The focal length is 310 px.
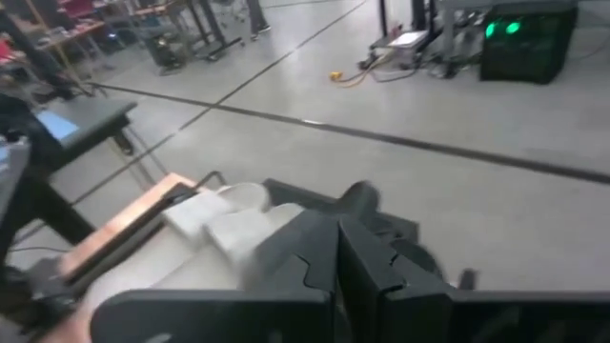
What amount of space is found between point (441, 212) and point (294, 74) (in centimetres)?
252.8

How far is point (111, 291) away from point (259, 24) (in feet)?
16.74

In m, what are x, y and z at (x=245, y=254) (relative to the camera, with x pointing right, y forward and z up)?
(-0.062, 0.319, -0.084)

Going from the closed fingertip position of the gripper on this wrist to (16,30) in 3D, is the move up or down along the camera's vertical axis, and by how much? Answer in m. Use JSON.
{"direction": "up", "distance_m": 0.536}

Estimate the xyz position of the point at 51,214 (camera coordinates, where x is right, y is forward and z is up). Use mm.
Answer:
(-748, 904, -123)

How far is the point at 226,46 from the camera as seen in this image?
4.83 meters

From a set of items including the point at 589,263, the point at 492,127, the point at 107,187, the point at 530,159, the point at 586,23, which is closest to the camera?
the point at 589,263

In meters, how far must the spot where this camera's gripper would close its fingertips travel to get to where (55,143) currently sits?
0.69

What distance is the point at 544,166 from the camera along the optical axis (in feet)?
5.35

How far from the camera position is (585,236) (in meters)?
1.30

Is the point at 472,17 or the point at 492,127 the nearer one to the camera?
the point at 492,127

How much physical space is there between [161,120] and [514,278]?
3.59 metres

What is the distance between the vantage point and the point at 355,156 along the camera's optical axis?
6.999ft

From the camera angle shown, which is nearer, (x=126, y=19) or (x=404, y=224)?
(x=404, y=224)

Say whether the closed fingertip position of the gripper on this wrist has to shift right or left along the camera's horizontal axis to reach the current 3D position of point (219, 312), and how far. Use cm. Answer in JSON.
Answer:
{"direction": "left", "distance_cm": 2.1}

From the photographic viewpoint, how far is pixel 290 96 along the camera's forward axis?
3.15 m

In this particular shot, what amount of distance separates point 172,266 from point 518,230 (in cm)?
152.6

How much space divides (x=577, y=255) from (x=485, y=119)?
3.479ft

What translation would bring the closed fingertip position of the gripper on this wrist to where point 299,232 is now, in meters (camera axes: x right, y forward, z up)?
(-0.016, 0.152, -0.031)

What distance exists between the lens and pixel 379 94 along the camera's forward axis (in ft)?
8.79

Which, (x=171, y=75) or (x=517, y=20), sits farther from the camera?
(x=171, y=75)

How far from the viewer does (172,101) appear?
3.98 meters

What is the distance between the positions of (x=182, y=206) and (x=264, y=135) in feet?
7.54

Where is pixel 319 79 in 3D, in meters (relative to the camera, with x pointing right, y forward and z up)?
(0.144, 3.260, 0.982)

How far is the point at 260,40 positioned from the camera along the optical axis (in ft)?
16.43

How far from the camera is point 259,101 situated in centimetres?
323.9

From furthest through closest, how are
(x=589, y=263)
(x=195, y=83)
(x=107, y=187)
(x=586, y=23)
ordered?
(x=195, y=83)
(x=107, y=187)
(x=586, y=23)
(x=589, y=263)
